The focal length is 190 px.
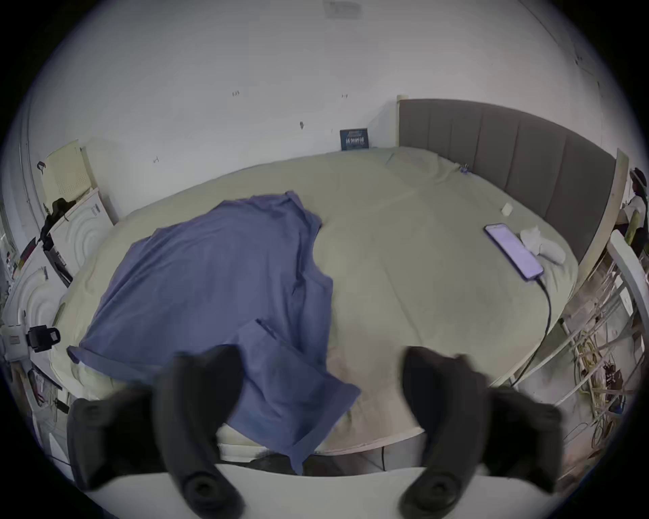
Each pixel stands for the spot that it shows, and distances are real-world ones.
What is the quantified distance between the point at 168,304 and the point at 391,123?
143.8cm

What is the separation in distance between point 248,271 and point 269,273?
0.135ft

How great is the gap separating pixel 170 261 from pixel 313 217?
13.58 inches

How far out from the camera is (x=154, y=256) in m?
0.364

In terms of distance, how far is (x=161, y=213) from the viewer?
690 millimetres

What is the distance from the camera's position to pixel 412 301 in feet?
0.765

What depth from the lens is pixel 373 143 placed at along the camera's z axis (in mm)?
1092

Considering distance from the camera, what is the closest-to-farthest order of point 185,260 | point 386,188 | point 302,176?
point 185,260 → point 386,188 → point 302,176

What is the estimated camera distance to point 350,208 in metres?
0.420

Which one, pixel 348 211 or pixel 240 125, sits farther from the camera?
pixel 240 125

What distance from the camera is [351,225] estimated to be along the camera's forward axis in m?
0.372

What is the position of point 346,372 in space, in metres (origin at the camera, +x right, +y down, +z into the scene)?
(0.023, 0.119, 0.182)

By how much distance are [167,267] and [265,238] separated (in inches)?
9.52

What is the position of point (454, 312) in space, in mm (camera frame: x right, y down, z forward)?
(170, 69, 210)

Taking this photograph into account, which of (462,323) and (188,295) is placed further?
(188,295)

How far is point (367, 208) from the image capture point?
1.354 ft

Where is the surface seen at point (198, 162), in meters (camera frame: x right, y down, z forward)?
(-0.780, -0.603, 0.920)

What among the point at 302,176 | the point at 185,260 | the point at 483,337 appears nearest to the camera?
the point at 483,337

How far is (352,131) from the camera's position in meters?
1.025

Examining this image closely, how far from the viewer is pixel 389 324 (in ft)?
0.706

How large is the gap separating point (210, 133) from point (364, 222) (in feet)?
3.623

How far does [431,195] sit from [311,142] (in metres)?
0.887
